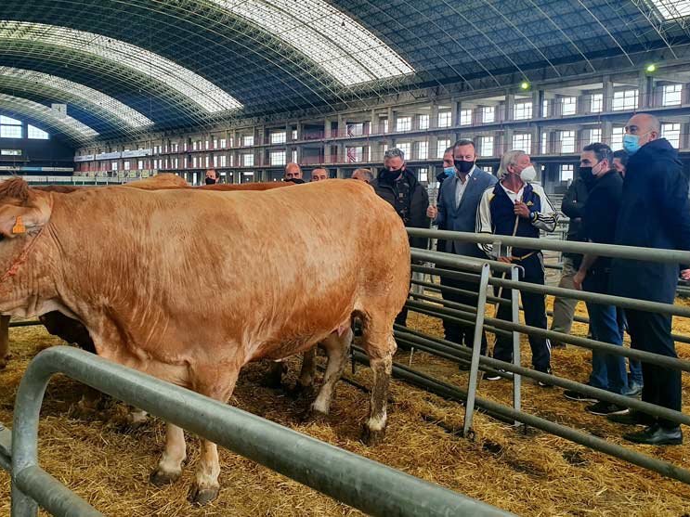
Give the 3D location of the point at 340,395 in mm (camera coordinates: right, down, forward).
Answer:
(-40, 1123, 5244)

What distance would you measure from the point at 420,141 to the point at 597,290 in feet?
109

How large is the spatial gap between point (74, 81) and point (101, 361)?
60003 mm

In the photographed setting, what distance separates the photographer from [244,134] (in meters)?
50.9

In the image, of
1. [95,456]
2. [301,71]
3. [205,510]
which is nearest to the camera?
[205,510]

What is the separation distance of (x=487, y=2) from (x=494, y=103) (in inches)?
370

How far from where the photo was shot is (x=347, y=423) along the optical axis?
4.59 m

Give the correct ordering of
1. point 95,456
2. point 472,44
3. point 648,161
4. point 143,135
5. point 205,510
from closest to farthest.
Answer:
point 205,510
point 95,456
point 648,161
point 472,44
point 143,135

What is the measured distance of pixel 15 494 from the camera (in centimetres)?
127

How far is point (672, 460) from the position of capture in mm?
4012

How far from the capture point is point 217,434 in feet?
3.03

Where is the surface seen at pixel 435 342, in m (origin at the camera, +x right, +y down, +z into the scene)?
(0.73, 0.68, 5.24)

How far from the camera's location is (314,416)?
4612 millimetres

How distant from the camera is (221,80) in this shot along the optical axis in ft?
151

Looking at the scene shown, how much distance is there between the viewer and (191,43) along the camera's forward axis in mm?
40700

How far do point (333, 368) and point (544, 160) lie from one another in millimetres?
28612

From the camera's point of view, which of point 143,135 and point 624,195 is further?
point 143,135

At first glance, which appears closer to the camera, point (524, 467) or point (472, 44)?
point (524, 467)

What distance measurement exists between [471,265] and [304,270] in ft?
4.81

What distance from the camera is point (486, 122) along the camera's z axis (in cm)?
3333

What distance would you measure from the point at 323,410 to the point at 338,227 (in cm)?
143

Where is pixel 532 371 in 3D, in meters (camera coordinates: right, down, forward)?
(1.22, 0.74, 4.25)

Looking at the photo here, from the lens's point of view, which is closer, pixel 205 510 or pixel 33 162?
pixel 205 510
